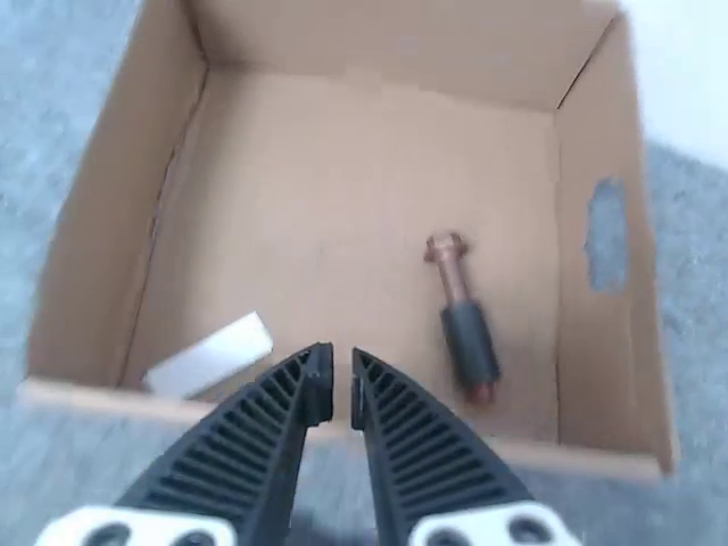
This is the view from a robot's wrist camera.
### I'm wondering how far the white strip at pixel (211, 356) is from the black sleeve at pixel (465, 324).
A: 52 mm
B: 107 mm
C: 25 mm
B

### What's the range from the camera to the black sleeve at pixel (465, 324)?
A: 214 mm
B: 132 mm
C: 81 mm
D: 50 mm
A

### Estimate the white strip at pixel (211, 356)'s real width, not how big it looks in the image.
A: 9 mm
B: 2 mm
C: 5 mm
D: 19 mm
D

### Find the distance between the white strip at pixel (211, 356) and the camera.
A: 212 mm
B: 102 mm
C: 443 mm
A

### I'm wondering whether the black sleeve at pixel (465, 324) is less wide than 7.6 mm.
A: Yes
B: No
B

### Compute the real length of the black sleeve at pixel (465, 324).
A: 18 mm
B: 36 mm
C: 9 mm
D: 5 mm
B

